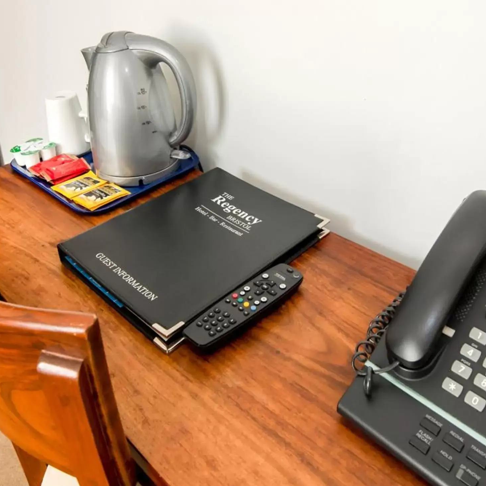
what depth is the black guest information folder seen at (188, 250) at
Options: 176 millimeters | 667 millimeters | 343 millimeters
667 millimeters
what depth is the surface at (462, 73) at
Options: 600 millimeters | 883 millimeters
600 millimeters
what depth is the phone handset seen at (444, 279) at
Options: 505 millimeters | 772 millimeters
505 millimeters
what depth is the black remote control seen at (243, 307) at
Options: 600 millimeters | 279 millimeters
600 millimeters
